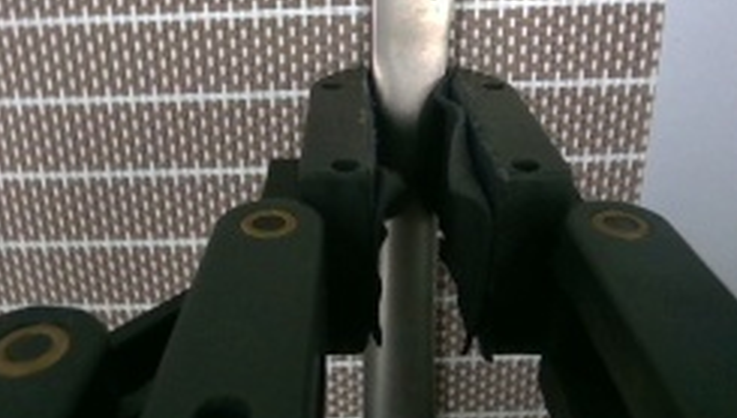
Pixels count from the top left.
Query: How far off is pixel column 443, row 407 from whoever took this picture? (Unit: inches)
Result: 5.4 inches.
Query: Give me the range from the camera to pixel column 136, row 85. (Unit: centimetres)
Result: 10.7 centimetres.
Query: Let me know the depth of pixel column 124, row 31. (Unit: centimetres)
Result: 10.3 centimetres.
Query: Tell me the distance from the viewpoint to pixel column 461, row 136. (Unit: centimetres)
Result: 8.9 centimetres.
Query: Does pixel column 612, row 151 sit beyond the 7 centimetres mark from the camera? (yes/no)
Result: Yes.
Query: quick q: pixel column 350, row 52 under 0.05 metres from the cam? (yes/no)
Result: No.
